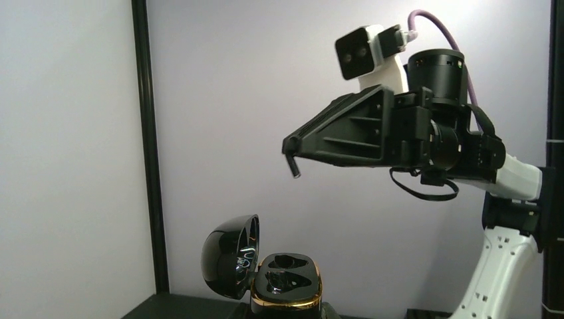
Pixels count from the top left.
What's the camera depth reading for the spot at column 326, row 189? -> 74.7 centimetres
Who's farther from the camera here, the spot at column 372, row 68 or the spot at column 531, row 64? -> The spot at column 531, row 64
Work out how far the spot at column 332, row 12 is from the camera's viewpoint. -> 70.6 centimetres
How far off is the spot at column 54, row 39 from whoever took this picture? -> 61.7 centimetres
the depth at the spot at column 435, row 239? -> 68.5 centimetres
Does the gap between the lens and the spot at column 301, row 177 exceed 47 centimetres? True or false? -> True
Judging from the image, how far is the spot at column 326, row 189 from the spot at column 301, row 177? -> 7.3 centimetres
